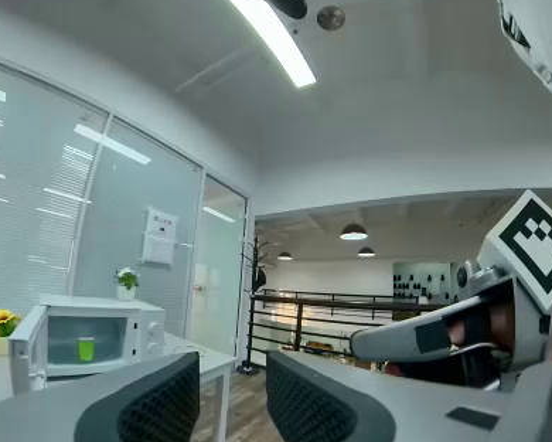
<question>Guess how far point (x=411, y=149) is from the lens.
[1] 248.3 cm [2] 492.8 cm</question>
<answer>[1] 248.3 cm</answer>
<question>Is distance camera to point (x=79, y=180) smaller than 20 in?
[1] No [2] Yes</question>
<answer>[1] No</answer>
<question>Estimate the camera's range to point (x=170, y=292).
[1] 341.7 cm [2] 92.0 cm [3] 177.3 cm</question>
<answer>[3] 177.3 cm</answer>
